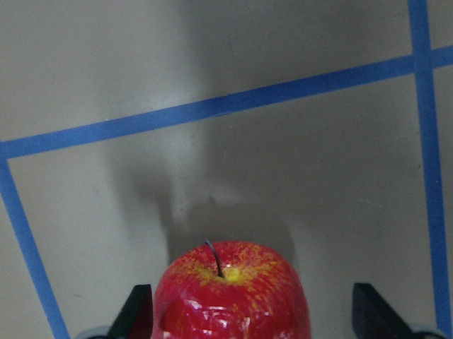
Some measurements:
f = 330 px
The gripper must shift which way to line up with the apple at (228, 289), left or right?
left
